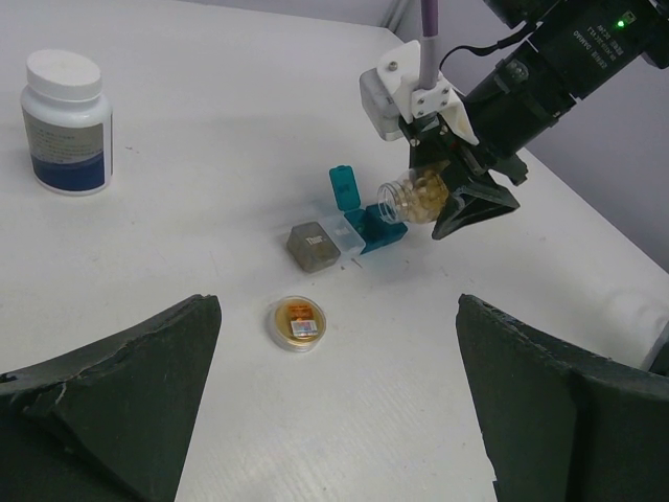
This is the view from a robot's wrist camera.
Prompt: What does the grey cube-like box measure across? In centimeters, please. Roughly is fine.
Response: Approximately 3 centimeters

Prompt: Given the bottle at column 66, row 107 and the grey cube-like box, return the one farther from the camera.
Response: The grey cube-like box

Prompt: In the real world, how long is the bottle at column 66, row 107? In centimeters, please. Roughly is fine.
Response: Approximately 9 centimeters

